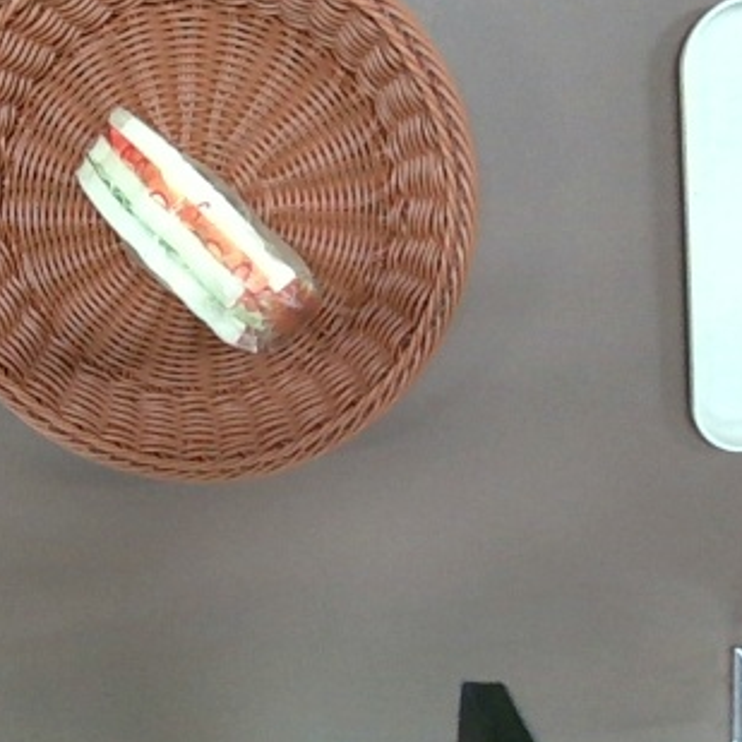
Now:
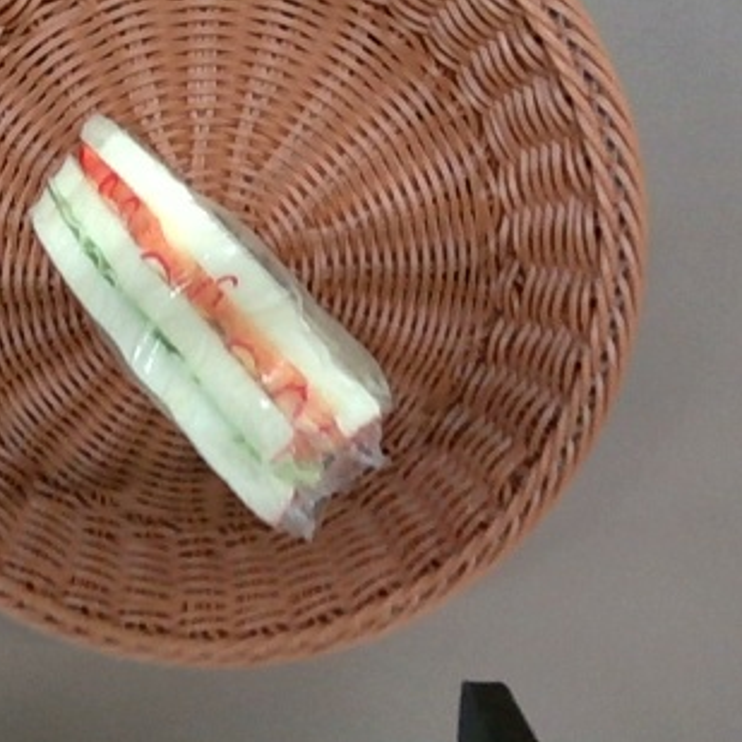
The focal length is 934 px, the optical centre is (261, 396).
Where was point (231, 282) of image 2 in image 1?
[206, 205]
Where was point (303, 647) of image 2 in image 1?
[266, 465]
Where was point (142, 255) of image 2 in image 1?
[150, 194]
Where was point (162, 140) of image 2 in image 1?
[161, 123]
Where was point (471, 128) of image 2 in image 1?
[367, 109]
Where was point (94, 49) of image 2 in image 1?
[115, 65]
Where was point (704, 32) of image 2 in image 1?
[523, 40]
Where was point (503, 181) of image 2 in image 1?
[390, 144]
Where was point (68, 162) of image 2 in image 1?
[100, 139]
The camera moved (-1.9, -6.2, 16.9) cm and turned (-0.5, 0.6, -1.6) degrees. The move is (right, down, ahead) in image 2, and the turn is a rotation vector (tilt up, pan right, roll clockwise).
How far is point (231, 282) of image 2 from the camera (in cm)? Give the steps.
In image 1: (206, 205)
Lens distortion: small
Corrected for the turn = (206, 205) rotated by (0.5, -0.6, 1.6) degrees = (202, 195)
Disparity in y = 195 - 282 = -87 px
Pixels from centre = 195 - 396 = -201 px
Depth = (focal length * move down - pixels from centre * move ahead) / disparity = (934 * (-6.2) - (-201) * 16.9) / (-87) = (-5790.8 - (-3396.9)) / (-87) = -2393.9 / (-87) = 27.5 cm
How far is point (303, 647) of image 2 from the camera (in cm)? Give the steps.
In image 1: (266, 465)
Lens distortion: small
Corrected for the turn = (266, 465) rotated by (0.5, -0.6, 1.6) degrees = (254, 457)
Disparity in y = 457 - 647 = -190 px
Pixels from centre = 457 - 396 = 61 px
Depth = (focal length * move down - pixels from centre * move ahead) / disparity = (934 * (-6.2) - 61 * 16.9) / (-190) = (-5790.8 - 1030.9) / (-190) = -6821.7 / (-190) = 35.9 cm
